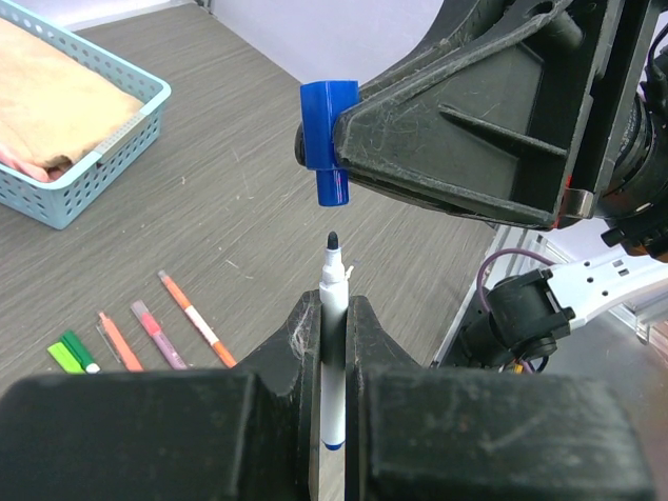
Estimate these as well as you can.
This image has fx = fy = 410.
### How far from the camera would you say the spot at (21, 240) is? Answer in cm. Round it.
42 cm or so.

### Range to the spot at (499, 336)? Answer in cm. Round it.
Estimated at 48 cm.

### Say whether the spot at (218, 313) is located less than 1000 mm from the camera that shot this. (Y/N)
Y.

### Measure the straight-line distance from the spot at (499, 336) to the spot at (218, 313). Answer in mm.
~326 mm

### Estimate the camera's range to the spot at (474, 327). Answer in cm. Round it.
Roughly 52 cm from the viewpoint.

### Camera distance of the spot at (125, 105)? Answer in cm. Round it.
It's about 48 cm away.

